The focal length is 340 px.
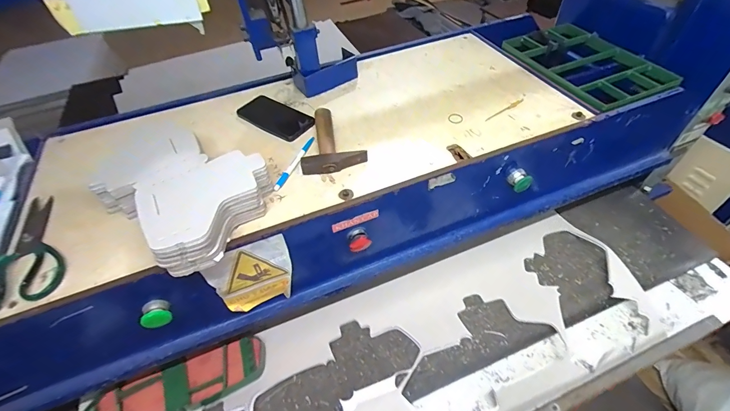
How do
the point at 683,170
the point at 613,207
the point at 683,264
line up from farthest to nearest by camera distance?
the point at 683,170
the point at 613,207
the point at 683,264

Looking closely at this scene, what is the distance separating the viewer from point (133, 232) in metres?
0.50

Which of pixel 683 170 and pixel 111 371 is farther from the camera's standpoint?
pixel 683 170

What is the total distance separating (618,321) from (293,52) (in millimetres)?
868

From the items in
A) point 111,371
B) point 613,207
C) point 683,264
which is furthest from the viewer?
point 613,207

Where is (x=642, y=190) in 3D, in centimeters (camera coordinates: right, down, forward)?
(73.6, -4.0, 90.5)

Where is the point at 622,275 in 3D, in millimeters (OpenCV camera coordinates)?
(534, 145, 706)

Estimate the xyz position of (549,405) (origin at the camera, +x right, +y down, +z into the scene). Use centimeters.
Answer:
(32.5, 35.1, 59.9)

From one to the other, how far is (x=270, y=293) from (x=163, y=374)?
0.858ft

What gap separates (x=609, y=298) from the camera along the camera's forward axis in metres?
0.71

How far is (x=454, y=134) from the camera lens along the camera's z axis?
62.8cm

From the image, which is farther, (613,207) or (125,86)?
(125,86)

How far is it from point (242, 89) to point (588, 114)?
2.368 feet

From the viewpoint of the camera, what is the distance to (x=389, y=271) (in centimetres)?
71.0

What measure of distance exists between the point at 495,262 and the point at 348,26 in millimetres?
2216

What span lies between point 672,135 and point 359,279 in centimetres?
78.7

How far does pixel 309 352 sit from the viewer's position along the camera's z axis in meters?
0.66

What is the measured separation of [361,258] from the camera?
63.7 centimetres

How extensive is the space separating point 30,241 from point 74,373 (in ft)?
0.73

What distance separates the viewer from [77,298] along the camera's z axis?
1.450ft

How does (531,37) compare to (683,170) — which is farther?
(683,170)

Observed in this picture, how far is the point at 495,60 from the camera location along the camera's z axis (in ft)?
2.60

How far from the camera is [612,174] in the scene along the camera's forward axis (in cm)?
78.1
